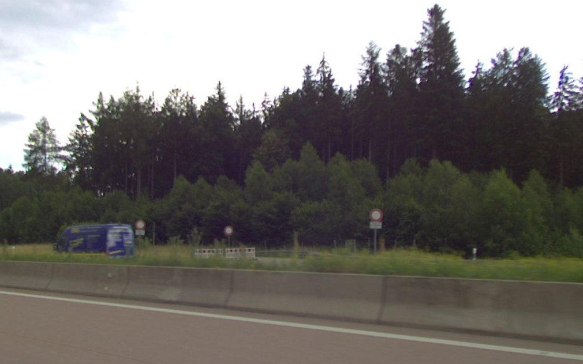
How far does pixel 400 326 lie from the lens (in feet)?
31.2

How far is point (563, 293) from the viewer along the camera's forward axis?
8.37 m

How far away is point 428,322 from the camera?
923cm

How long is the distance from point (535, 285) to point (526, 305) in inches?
12.2

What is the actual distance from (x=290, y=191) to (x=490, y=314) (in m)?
68.0

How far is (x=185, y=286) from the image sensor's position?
41.8 ft

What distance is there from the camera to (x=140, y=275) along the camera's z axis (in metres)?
13.7

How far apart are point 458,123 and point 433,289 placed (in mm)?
70448

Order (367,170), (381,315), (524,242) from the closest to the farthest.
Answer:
(381,315) < (524,242) < (367,170)

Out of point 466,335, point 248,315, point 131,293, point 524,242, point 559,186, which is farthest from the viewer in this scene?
point 559,186

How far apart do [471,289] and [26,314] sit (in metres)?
8.44

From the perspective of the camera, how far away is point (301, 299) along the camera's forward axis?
10859 millimetres

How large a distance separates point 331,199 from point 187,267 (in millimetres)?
57306

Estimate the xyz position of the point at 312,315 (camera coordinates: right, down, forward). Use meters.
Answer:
(0.38, 2.38, 10.47)

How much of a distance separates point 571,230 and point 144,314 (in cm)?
5052

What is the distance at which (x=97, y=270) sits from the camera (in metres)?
14.8

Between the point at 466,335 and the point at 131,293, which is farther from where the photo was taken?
the point at 131,293

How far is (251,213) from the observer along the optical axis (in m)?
73.1

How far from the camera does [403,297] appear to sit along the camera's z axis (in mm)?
9710

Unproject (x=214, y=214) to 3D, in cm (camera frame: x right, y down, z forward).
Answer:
(-997, 415, 7339)

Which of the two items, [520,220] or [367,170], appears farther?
[367,170]

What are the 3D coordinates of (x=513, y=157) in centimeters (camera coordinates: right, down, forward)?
(2719, -268, 7456)

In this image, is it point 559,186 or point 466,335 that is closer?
point 466,335
